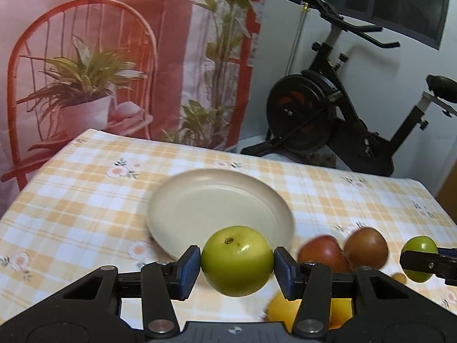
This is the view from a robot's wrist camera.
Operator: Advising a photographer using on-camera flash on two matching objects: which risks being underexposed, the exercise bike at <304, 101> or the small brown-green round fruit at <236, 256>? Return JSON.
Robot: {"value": "the exercise bike"}
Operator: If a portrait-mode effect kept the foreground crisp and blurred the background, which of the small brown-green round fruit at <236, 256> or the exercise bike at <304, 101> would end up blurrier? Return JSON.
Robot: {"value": "the exercise bike"}
